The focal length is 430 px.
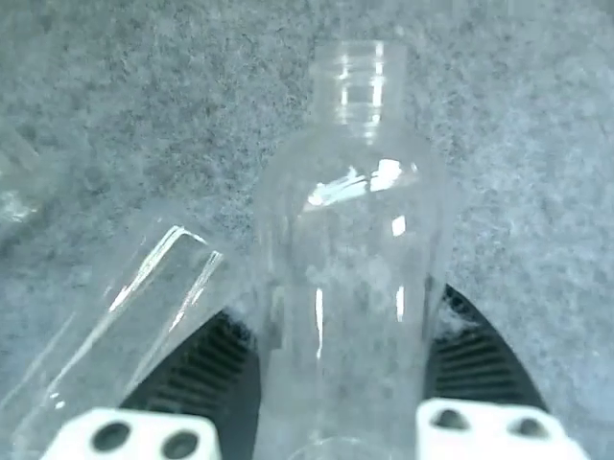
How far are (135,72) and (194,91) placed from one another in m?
0.022

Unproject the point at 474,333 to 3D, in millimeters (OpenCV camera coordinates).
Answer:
(40, 24, 102)

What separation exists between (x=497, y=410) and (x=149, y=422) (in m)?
0.061

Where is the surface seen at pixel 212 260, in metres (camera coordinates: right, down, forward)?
(-0.035, 0.012, 0.162)

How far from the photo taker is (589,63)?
17.8cm

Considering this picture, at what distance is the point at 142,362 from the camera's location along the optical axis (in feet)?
0.521

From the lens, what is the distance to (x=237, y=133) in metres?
0.163

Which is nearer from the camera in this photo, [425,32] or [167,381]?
[167,381]

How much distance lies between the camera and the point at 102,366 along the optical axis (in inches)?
6.21

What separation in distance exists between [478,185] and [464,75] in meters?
0.044

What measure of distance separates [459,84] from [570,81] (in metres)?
0.048

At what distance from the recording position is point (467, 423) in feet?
0.245

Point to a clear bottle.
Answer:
(349, 219)

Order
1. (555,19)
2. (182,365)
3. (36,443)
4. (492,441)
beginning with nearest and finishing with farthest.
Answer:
(492,441) → (182,365) → (36,443) → (555,19)

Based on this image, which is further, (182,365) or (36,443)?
(36,443)

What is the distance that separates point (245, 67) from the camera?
16.3cm

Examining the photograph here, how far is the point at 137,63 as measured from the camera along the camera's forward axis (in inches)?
6.27

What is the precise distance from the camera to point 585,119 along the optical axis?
6.98 inches
